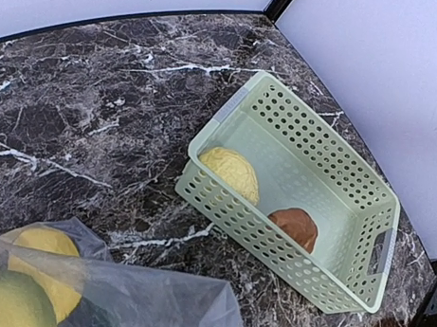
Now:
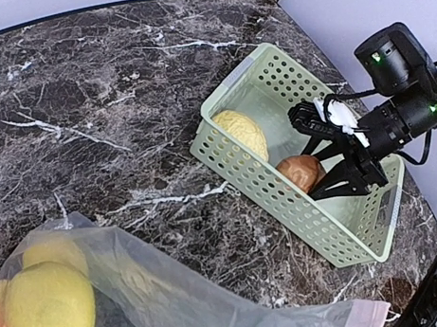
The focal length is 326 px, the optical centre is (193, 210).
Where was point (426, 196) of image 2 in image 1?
[418, 231]
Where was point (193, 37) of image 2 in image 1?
[185, 60]
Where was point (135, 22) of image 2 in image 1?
[123, 41]
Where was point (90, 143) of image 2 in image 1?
[68, 177]
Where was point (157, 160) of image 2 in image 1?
[139, 199]
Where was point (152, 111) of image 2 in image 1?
[136, 142]
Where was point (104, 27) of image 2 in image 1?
[91, 45]
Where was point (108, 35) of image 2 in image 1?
[94, 55]
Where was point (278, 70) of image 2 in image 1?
[273, 101]
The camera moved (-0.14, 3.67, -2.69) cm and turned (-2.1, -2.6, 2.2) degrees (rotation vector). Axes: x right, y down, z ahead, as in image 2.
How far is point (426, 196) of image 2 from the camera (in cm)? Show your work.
Match in image 1: (418, 231)
Lens distortion: too large to triangulate
Depth by eye ≈ 64.0 cm
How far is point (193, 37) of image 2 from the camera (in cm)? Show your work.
Match in image 1: (185, 60)
Lens distortion: too large to triangulate
Depth by eye ≈ 50.4 cm
